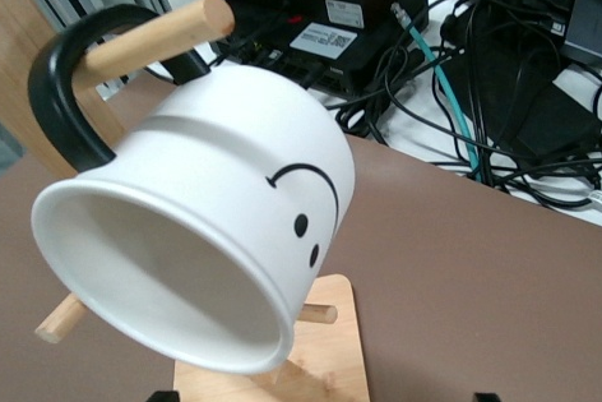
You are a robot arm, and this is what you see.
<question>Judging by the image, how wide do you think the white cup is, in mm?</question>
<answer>about 78 mm</answer>
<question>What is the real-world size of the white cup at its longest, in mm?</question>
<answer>about 117 mm</answer>
